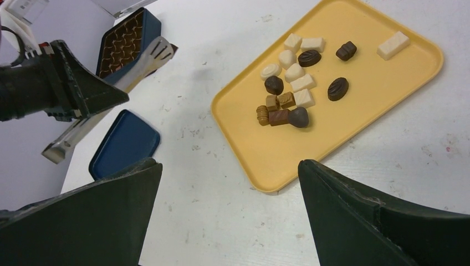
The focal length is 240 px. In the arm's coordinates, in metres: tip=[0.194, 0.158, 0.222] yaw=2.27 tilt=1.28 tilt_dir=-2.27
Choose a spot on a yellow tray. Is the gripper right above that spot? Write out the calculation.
Yellow tray: pixel (270, 148)
Spot straight below the gripper: (312, 194)
Gap right in the picture ≈ -0.058 m
Gap up in the picture ≈ 0.077 m
Picture right, in the arm's axes = (cos(yaw), sin(yaw)) = (cos(2.27), sin(2.27)) = (-0.644, 0.765)
Picture up, in the arm's axes = (-sin(yaw), cos(yaw)) = (-0.765, -0.644)
Move = gap right × picture right + gap up × picture up = -0.058 × (-0.644, 0.765) + 0.077 × (-0.765, -0.644) = (-0.022, -0.094) m
Goal = tip + move = (0.194, 0.158) + (-0.022, -0.094) = (0.172, 0.064) m
Length of the move = √((-0.022)² + (-0.094)²) = 0.097 m
Lined up (within 0.02 m)? 0.097 ≥ 0.02, so no
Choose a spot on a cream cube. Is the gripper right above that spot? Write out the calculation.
Cream cube: pixel (302, 96)
Spot straight below the gripper: (312, 194)
Gap right in the picture ≈ 0.005 m (measured in the arm's xy plane; from this camera angle, the point appears left of the landing spot)
Gap up in the picture ≈ 0.145 m
Picture right, in the arm's axes = (cos(yaw), sin(yaw)) = (cos(2.27), sin(2.27)) = (-0.644, 0.765)
Picture up, in the arm's axes = (-sin(yaw), cos(yaw)) = (-0.765, -0.644)
Move = gap right × picture right + gap up × picture up = 0.005 × (-0.644, 0.765) + 0.145 × (-0.765, -0.644) = (-0.114, -0.090) m
Goal = tip + move = (0.194, 0.158) + (-0.114, -0.090) = (0.080, 0.068) m
Length of the move = √((-0.114)² + (-0.090)²) = 0.145 m
Lined up (within 0.02 m)? 0.145 ≥ 0.02, so no
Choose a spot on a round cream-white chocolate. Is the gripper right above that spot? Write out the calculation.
Round cream-white chocolate: pixel (271, 70)
Spot straight below the gripper: (312, 194)
Gap right in the picture ≈ -0.042 m
Gap up in the picture ≈ 0.211 m
Picture right, in the arm's axes = (cos(yaw), sin(yaw)) = (cos(2.27), sin(2.27)) = (-0.644, 0.765)
Picture up, in the arm's axes = (-sin(yaw), cos(yaw)) = (-0.765, -0.644)
Move = gap right × picture right + gap up × picture up = -0.042 × (-0.644, 0.765) + 0.211 × (-0.765, -0.644) = (-0.134, -0.168) m
Goal = tip + move = (0.194, 0.158) + (-0.134, -0.168) = (0.060, -0.010) m
Length of the move = √((-0.134)² + (-0.168)²) = 0.215 m
Lined up (within 0.02 m)? 0.215 ≥ 0.02, so no
